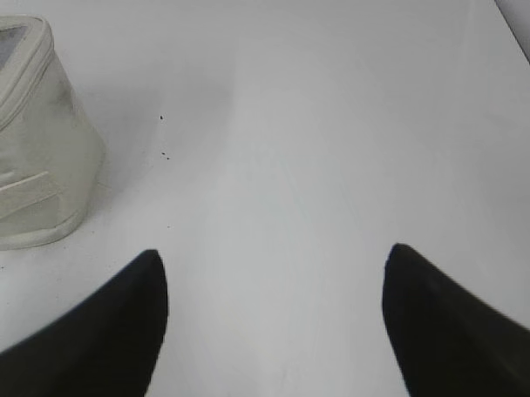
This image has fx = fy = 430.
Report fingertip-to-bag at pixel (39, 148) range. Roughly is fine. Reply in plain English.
The gap between the jaw tips and the bag at pixel (39, 148) is about 31 cm.
